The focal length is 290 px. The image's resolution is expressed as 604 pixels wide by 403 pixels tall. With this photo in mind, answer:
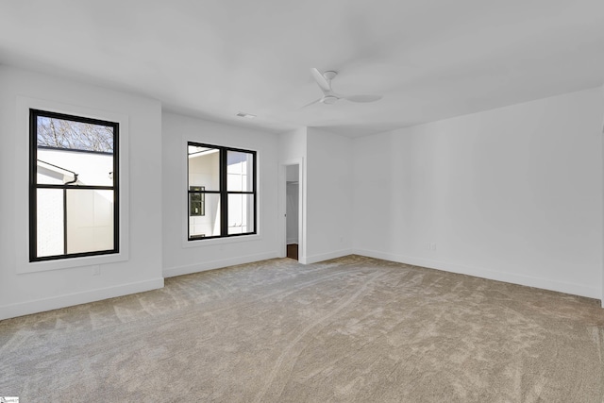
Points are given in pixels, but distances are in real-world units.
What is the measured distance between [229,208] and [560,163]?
532 cm

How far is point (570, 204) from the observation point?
3.91 meters

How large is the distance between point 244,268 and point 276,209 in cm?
150

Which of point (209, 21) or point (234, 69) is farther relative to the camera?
point (234, 69)

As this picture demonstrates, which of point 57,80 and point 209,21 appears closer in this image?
point 209,21

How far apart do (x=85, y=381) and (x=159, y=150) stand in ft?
9.80

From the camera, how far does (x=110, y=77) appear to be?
11.2ft

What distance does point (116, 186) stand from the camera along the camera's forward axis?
3.88 metres

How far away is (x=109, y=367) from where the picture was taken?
7.45ft

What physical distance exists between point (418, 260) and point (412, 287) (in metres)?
1.43

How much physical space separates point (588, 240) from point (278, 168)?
509 cm

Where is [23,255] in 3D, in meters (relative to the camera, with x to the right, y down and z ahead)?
(-3.11, 0.60, 3.22)

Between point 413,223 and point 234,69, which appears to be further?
point 413,223

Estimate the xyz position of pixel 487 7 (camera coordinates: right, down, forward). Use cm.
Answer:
(137, -143, 213)

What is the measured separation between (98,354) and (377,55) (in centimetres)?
370

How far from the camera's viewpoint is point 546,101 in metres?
4.05

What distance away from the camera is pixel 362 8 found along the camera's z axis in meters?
2.15

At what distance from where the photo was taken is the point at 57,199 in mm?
3521

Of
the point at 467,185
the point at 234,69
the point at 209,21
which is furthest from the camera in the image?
the point at 467,185

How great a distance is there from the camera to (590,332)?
9.19 feet

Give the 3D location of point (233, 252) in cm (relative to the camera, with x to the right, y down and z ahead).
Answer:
(-133, 99, 561)

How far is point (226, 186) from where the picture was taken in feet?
18.4

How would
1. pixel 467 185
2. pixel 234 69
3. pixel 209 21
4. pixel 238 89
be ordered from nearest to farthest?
pixel 209 21 → pixel 234 69 → pixel 238 89 → pixel 467 185
